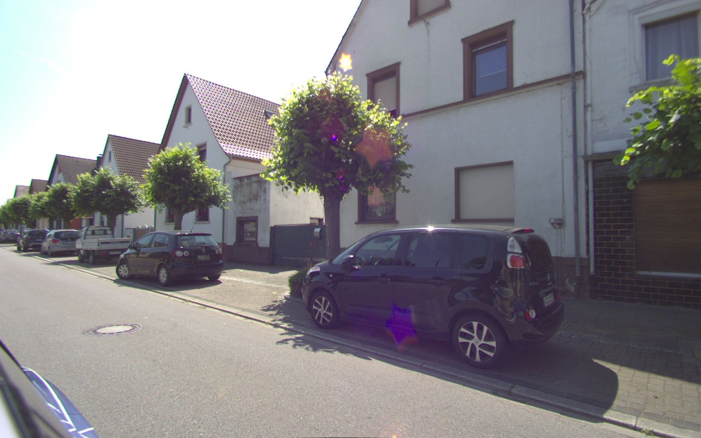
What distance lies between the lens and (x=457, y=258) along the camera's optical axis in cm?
445

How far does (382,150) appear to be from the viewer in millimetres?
8130

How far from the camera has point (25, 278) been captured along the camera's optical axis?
11.8 meters

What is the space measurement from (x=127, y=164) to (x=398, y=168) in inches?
1147

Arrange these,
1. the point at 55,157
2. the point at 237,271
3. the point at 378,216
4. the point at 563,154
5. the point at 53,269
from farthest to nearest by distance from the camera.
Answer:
the point at 55,157 → the point at 53,269 → the point at 237,271 → the point at 378,216 → the point at 563,154

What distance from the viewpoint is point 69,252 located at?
2222cm

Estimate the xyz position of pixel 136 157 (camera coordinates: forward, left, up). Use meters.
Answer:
(31.34, 18.00, 5.09)

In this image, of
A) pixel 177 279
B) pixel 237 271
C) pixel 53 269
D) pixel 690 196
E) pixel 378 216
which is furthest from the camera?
pixel 53 269

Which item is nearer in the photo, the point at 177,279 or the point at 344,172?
the point at 344,172

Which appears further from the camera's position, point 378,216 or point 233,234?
point 233,234

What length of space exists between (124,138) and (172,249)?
27.8 metres

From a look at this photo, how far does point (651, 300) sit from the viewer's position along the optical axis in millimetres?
7325

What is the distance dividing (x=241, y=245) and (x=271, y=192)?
120 inches

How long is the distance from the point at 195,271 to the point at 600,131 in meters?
10.6

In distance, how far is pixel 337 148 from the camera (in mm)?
7865

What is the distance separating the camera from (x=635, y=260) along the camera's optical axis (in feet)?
24.7

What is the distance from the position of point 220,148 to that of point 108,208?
23.9 ft

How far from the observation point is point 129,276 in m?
11.7

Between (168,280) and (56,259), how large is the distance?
15028 millimetres

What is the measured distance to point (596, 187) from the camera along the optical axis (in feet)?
26.2

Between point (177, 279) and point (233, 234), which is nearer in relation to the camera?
point (177, 279)

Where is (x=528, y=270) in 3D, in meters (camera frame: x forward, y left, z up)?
(4.04, -2.03, -0.56)

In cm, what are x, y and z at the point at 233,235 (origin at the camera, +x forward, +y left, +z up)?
(1776, 544, -87)
